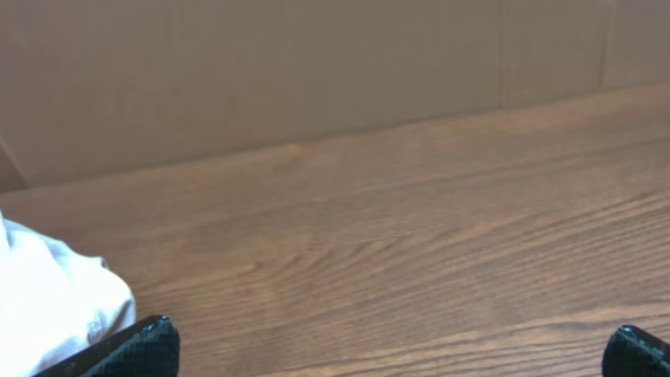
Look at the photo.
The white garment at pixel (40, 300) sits 26.2 cm from the gripper's fingertips.
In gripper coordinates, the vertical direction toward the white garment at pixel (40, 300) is down.
